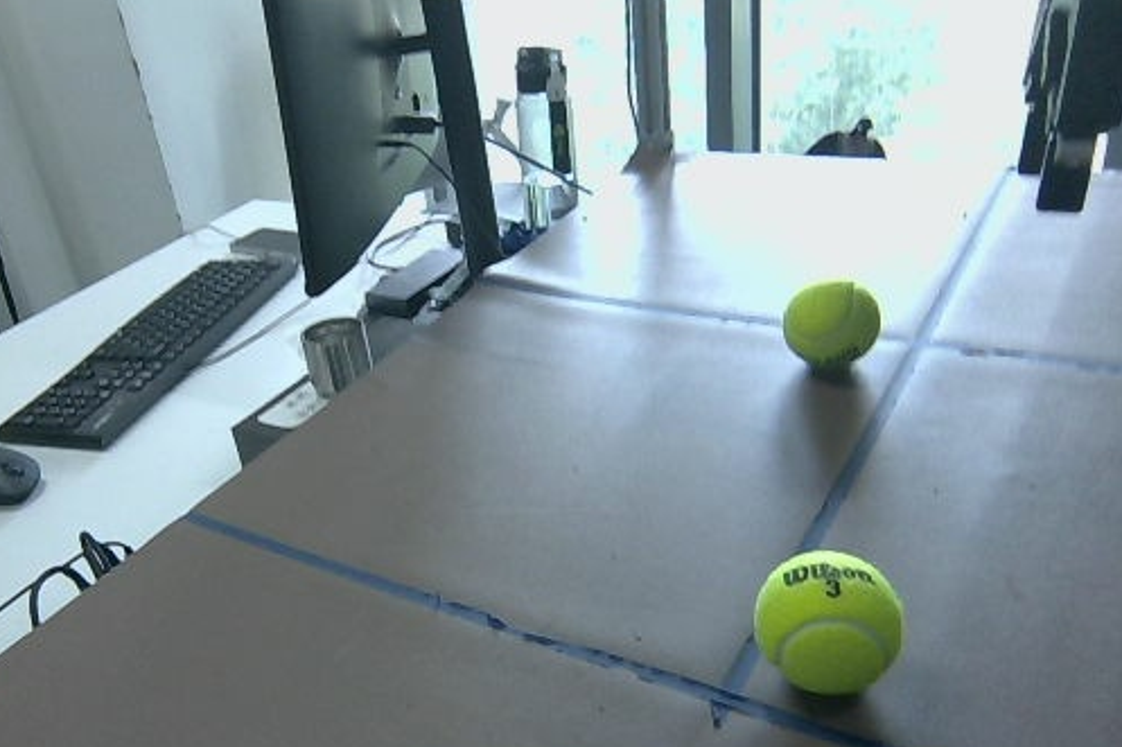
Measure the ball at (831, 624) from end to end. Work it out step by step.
Real span ≈ 6.7 cm
Endpoints: (776, 568), (881, 674)
Apparent span = √((881 - 776)² + (674 - 568)²) = 149 px
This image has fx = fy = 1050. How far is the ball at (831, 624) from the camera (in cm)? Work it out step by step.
Distance from the camera = focal length × real span / apparent span = 1050 × 6.7 / 149 = 47.2 cm
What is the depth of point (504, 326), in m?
0.931
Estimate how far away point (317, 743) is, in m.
0.541
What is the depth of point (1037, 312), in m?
0.812
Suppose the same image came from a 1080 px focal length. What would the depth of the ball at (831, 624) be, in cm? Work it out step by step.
Distance from the camera = focal length × real span / apparent span = 1080 × 6.7 / 149 = 48.6 cm
